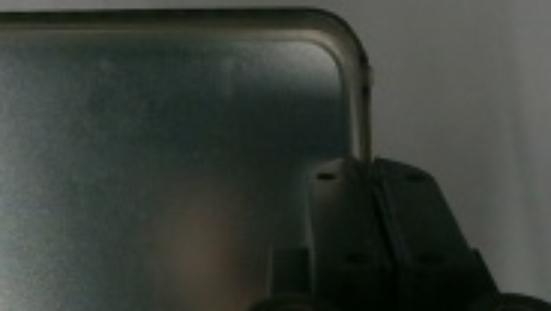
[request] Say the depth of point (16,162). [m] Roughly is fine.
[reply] 0.11 m.
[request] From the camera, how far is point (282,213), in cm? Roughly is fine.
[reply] It's about 11 cm away.
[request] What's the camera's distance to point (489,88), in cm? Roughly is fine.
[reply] Roughly 15 cm.
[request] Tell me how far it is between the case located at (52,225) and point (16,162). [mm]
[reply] Estimated: 13 mm.
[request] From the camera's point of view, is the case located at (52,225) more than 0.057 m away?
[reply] Yes
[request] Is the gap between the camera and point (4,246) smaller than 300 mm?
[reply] Yes
